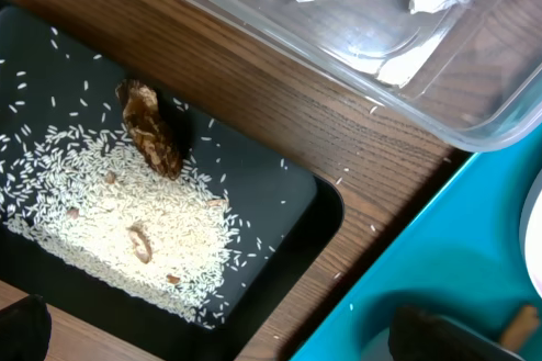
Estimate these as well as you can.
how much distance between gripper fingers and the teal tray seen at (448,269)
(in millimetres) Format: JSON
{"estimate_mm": 246}
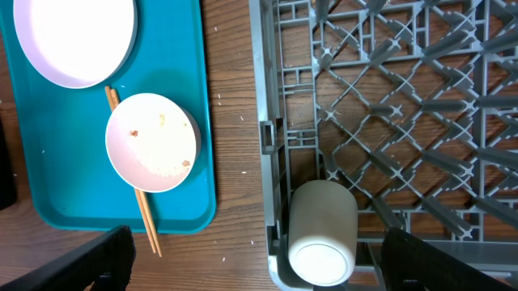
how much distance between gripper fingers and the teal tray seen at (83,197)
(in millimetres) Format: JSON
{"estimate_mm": 411}
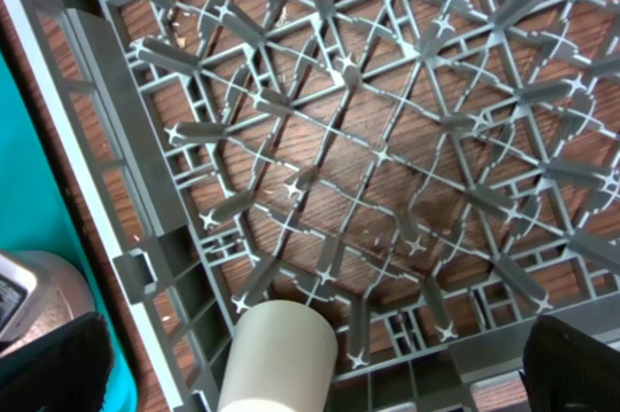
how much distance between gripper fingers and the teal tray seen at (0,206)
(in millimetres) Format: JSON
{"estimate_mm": 375}
